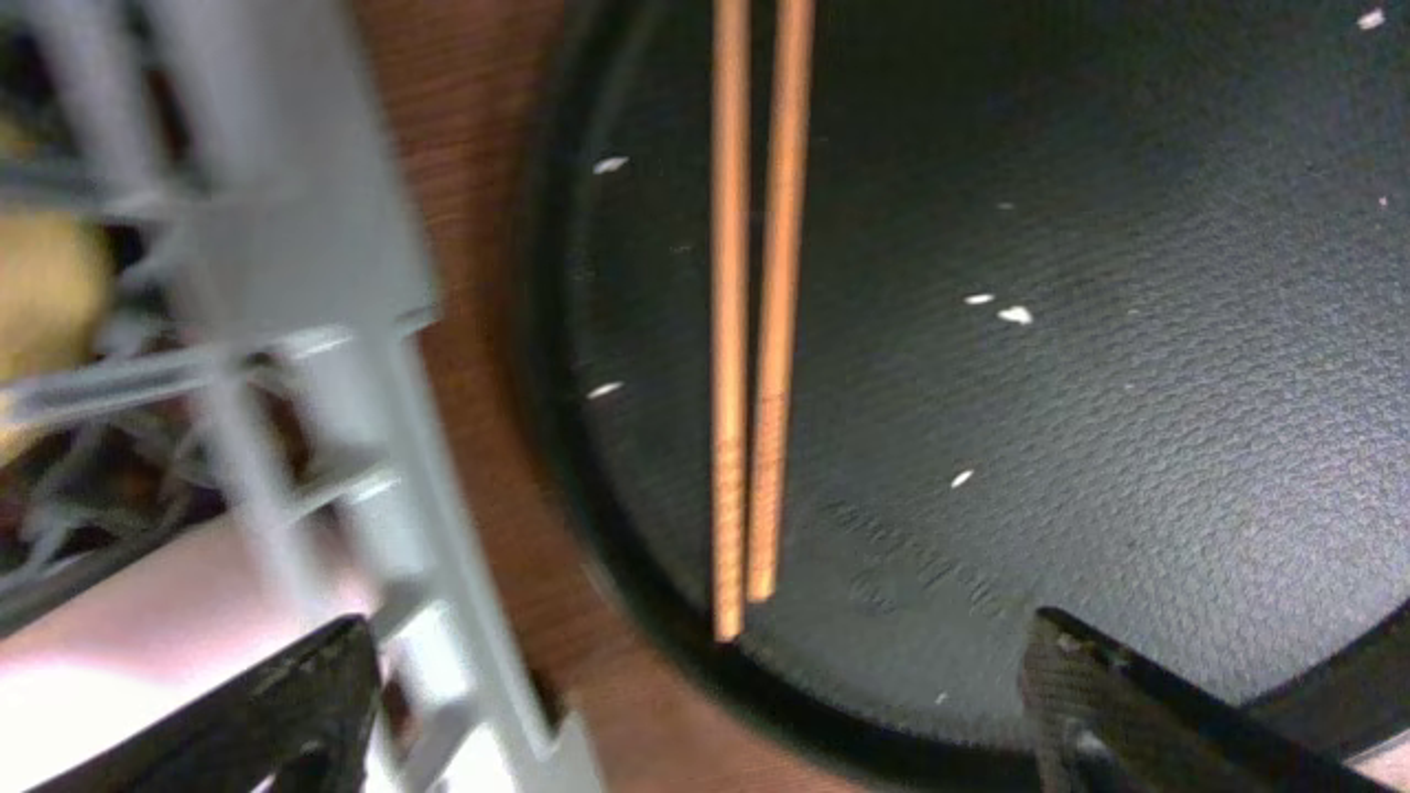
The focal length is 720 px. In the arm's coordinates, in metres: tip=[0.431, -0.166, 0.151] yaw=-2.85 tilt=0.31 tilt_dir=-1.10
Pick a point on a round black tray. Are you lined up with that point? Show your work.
Round black tray: pixel (1118, 164)
Spot straight below the gripper: (728, 434)
Error right in the picture: about 0.122 m
Error up in the picture: about 0.089 m
Picture right, in the arm's axes = (cos(yaw), sin(yaw)) = (cos(-2.85), sin(-2.85)) = (-0.958, -0.287)
Picture up, in the arm's axes = (-sin(yaw), cos(yaw)) = (0.287, -0.958)
Move = error right * picture right + error up * picture up = 0.122 * (-0.958, -0.287) + 0.089 * (0.287, -0.958) = (-0.091, -0.120) m
New position = tip + move = (0.431, -0.166) + (-0.091, -0.120) = (0.340, -0.286) m
Length of the move = sqrt((-0.091)^2 + (-0.120)^2) = 0.151 m
Lined up (within 0.02 m)? 0.151 >= 0.02, so no
